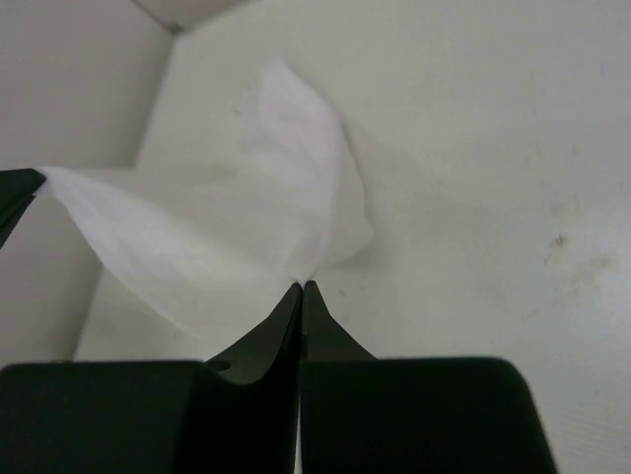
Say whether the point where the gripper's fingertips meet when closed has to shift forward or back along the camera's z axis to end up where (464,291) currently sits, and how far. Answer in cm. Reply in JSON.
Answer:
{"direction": "forward", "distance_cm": 19.3}

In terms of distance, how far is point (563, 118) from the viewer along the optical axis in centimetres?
33.6

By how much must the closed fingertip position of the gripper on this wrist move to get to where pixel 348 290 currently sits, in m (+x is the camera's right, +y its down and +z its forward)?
(0.038, 0.034, 0.263)

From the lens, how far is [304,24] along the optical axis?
607mm

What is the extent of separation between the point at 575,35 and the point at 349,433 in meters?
0.45

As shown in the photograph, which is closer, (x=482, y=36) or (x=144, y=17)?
(x=482, y=36)

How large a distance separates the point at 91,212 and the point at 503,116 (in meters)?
0.38

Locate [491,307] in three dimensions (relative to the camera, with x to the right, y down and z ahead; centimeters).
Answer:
(14.7, 5.7, 32.6)

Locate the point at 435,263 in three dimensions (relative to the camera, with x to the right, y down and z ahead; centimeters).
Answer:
(11.1, 2.1, 36.5)

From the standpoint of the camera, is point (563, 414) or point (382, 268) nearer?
point (563, 414)

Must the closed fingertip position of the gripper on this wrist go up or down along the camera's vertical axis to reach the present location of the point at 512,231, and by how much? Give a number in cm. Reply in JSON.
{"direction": "up", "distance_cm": 2.7}

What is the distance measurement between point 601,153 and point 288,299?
31.6 centimetres

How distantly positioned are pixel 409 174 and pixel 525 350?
0.20 metres

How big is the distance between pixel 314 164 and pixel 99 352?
0.51 meters

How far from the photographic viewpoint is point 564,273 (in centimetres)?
30.1

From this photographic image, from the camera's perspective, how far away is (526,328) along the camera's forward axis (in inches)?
12.03

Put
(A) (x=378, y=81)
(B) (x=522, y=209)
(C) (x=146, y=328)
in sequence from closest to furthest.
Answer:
(B) (x=522, y=209)
(A) (x=378, y=81)
(C) (x=146, y=328)

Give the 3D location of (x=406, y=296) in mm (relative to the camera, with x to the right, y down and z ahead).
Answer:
(86, 54, 372)

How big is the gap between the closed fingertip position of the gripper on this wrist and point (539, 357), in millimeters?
239

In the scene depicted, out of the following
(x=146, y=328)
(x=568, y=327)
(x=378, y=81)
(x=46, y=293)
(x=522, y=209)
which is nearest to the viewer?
(x=568, y=327)

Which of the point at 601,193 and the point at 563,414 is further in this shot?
the point at 601,193

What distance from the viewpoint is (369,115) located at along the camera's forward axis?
1.539 feet

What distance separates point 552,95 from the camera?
1.142ft

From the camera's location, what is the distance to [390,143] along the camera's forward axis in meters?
0.44

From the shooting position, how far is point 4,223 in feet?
0.99

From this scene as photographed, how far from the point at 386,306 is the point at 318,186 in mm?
158

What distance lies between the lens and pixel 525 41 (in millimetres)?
378
